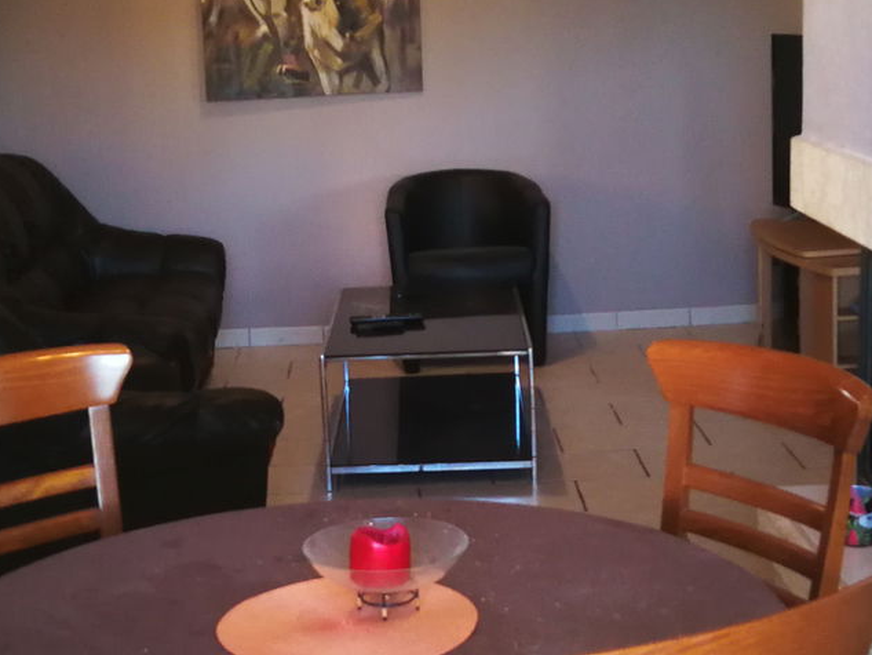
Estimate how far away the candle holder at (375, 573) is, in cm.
206.5
